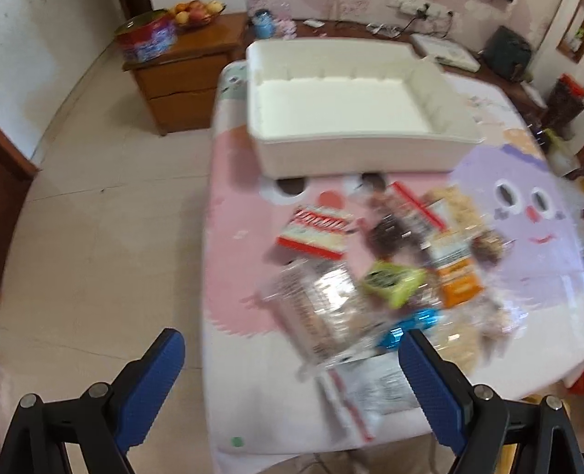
Tell which is farther away: point (408, 64) or point (255, 122).
A. point (408, 64) B. point (255, 122)
A
Depth to point (169, 280), please.
A. 100.1 cm B. 208.1 cm
A
Which is closer to the camera if you compare point (105, 54) and point (179, 117)?
A. point (105, 54) B. point (179, 117)
B
230 cm — is point (184, 237) closer than that to the camera?
A. No B. Yes
B
